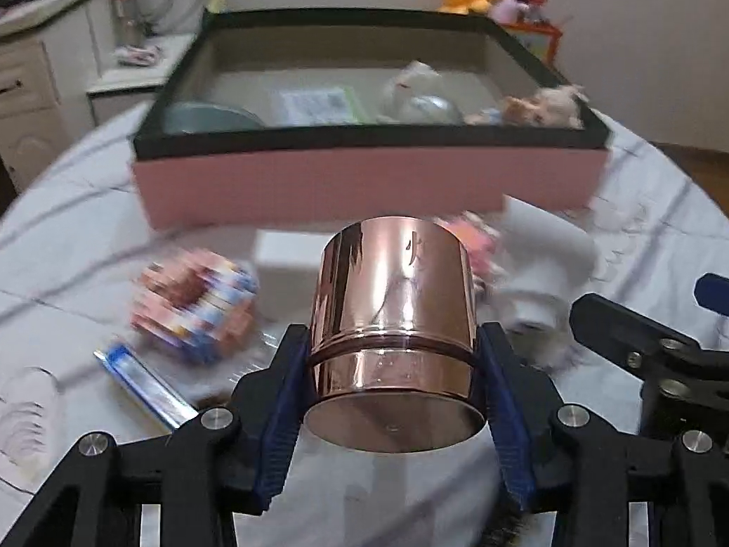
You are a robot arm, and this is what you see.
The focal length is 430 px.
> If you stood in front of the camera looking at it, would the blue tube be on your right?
yes
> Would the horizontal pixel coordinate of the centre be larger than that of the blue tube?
yes
